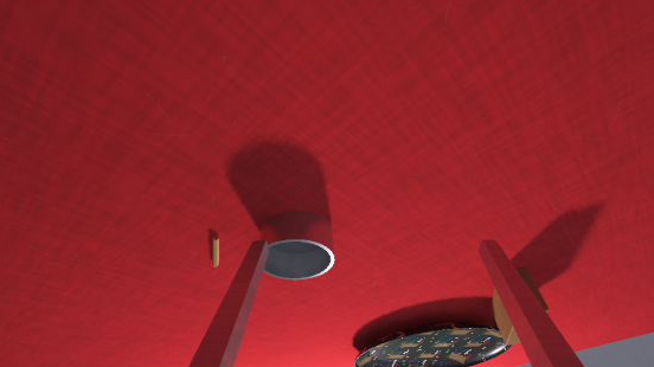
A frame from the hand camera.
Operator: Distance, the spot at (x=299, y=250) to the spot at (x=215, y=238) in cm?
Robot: 5.9 cm
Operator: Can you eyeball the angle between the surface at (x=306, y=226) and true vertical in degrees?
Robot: 1 deg
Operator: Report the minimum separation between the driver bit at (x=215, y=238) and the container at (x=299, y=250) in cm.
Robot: 2.8 cm
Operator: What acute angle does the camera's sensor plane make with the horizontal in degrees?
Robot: 46 deg
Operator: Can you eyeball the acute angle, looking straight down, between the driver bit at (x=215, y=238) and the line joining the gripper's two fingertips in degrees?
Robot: 72 deg
